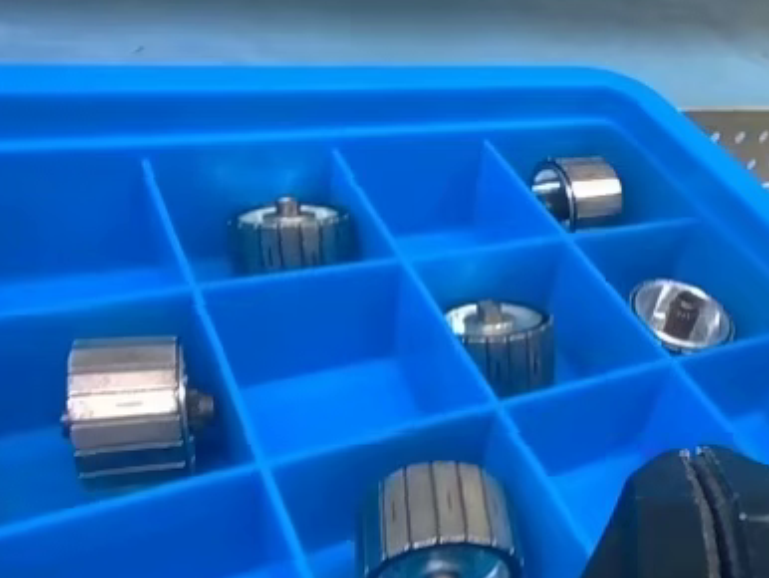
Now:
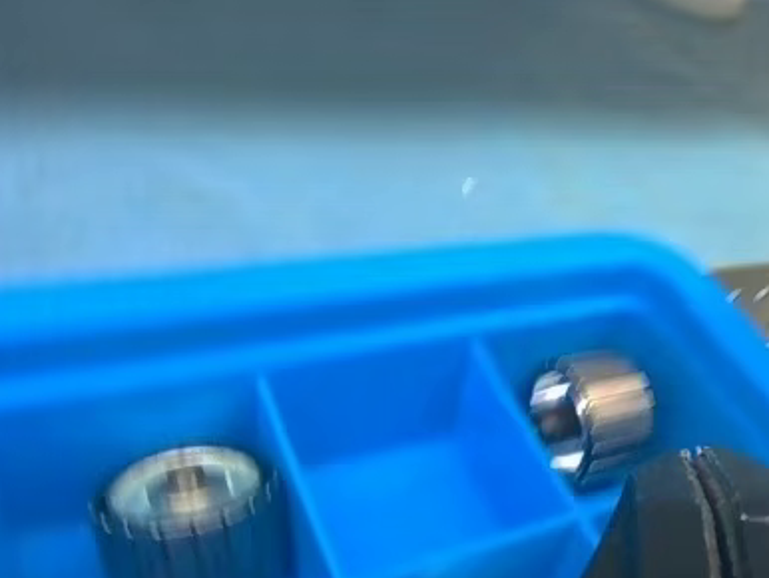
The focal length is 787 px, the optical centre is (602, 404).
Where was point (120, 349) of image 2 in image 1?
[245, 116]
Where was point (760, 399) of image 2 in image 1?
[700, 171]
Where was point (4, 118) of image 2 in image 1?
[108, 17]
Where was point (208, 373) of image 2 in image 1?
[303, 139]
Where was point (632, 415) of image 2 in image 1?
[607, 194]
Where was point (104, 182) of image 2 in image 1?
[191, 61]
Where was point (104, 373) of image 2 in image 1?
[235, 133]
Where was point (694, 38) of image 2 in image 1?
out of view
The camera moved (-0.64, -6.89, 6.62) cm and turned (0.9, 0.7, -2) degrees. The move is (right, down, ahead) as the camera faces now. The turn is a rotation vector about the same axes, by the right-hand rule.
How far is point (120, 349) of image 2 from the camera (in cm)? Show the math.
In image 1: (245, 116)
Lens distortion: small
Corrected for the turn = (245, 116) rotated by (-0.9, -0.7, 2) degrees = (246, 116)
Parallax in y = 116 - 349 = -233 px
Pixels from centre = 116 - 404 = -288 px
Depth = (focal length × move down - pixels from centre × move ahead) / parallax = (787 × (-6.89) - (-288) × 6.62) / (-233) = (-5422.43 - (-1906.56)) / (-233) = -3515.87 / (-233) = 15.1 cm
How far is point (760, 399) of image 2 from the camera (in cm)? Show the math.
In image 1: (700, 171)
Lens distortion: small
Corrected for the turn = (700, 171) rotated by (-0.9, -0.7, 2) degrees = (698, 188)
Parallax in y = 188 - 399 = -211 px
Pixels from centre = 188 - 404 = -216 px
Depth = (focal length × move down - pixels from centre × move ahead) / parallax = (787 × (-6.89) - (-216) × 6.62) / (-211) = (-5422.43 - (-1429.92)) / (-211) = -3992.51 / (-211) = 18.9 cm
